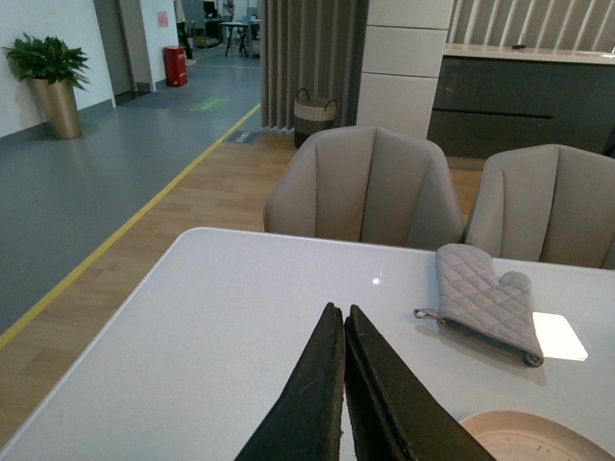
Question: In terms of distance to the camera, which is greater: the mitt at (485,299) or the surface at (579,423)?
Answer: the mitt at (485,299)

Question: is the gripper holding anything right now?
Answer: No, the gripper isn't holding anything.

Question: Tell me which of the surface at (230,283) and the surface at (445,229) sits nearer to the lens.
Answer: the surface at (230,283)

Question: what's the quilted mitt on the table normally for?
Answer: It's for protecting your hand when handling hot cookware.

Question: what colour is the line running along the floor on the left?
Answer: The line on the floor is yellow.

